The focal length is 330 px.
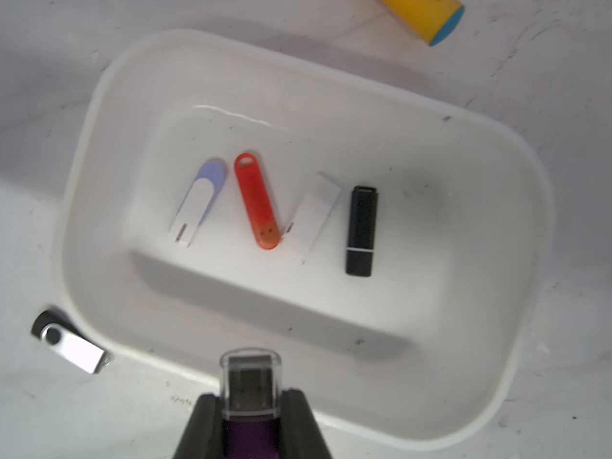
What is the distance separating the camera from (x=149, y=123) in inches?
8.31

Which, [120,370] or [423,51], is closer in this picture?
[120,370]

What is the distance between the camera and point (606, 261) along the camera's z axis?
26.8 cm

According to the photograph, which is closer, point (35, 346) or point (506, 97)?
point (35, 346)

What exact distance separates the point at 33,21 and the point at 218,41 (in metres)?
0.17

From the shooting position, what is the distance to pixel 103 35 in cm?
21.3

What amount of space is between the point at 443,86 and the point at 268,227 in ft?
0.51

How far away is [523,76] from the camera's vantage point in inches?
10.19

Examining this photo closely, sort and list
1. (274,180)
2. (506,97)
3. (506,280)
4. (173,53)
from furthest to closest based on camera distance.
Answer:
1. (506,97)
2. (274,180)
3. (506,280)
4. (173,53)

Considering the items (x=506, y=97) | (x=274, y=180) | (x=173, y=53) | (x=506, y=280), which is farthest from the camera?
(x=506, y=97)

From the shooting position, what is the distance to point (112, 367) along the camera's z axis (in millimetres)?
215

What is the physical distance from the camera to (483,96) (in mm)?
255

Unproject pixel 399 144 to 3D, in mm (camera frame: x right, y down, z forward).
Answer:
(61, -54, 237)

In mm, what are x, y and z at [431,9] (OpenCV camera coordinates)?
(75, -127, 216)

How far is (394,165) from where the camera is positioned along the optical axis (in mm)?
242

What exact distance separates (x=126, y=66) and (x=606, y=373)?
0.36 meters

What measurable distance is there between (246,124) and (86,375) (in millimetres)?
205

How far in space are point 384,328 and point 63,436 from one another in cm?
24.3

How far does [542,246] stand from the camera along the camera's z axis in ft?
0.62

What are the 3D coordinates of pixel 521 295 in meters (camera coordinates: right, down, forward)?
(0.109, 0.032, 0.192)

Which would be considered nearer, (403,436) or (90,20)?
(403,436)

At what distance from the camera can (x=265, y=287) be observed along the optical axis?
9.04 inches
